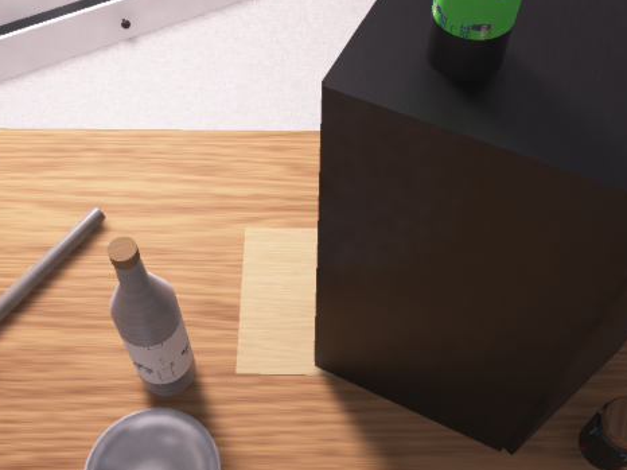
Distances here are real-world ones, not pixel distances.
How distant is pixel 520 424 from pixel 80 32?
1775mm

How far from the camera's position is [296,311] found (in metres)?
1.032

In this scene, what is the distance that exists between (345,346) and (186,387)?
22.9 cm

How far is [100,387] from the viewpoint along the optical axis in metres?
0.966

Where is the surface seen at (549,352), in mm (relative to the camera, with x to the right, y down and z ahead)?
(222, 110, 699)

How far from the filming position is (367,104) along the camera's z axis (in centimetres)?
55.0

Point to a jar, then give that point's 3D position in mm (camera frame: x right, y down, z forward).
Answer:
(618,434), at (345, 226, 845)

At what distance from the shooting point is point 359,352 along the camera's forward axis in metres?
0.888

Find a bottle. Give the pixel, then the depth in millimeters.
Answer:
[150, 322], 802 millimeters

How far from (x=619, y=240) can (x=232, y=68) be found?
5.806 ft

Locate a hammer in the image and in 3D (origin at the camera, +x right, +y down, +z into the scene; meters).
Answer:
(7, 302), at (-0.430, 0.095, 1.010)

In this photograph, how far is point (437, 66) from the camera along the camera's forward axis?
56.2 cm

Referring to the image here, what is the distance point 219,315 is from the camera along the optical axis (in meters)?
1.029

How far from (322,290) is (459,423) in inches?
10.46

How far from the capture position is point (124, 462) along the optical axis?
0.904m

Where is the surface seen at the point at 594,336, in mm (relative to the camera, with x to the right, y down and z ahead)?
(245, 88, 652)

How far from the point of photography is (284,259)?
3.545 ft
